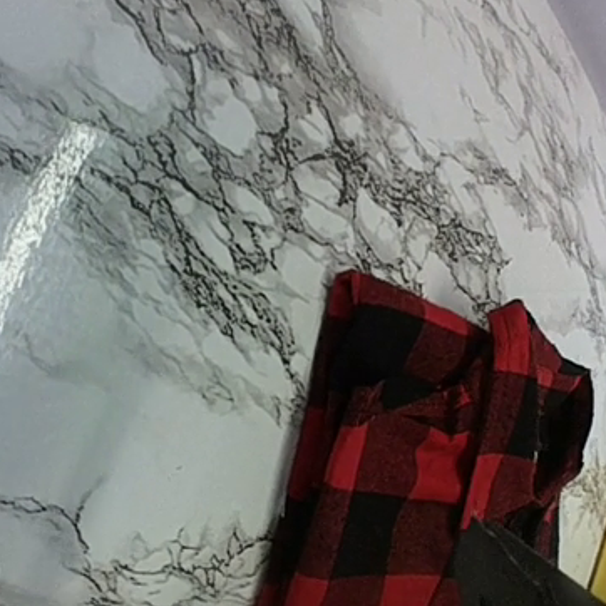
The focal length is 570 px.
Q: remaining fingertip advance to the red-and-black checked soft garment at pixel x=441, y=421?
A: roughly 0.122 metres
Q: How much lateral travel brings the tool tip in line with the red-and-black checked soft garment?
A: 0.097 metres to the right
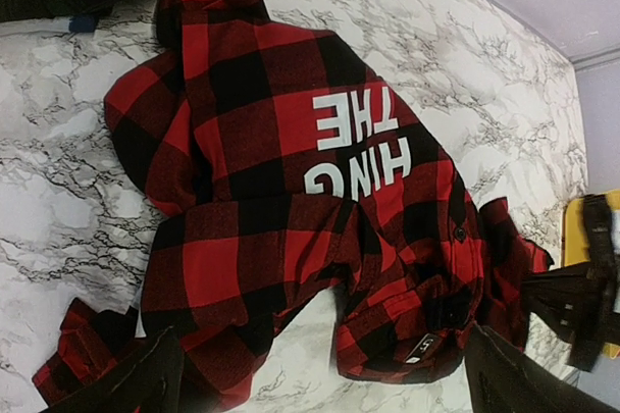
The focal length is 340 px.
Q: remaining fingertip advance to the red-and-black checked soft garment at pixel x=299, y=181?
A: roughly 0.138 metres
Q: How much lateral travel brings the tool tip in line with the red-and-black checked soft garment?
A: 0.015 metres to the left
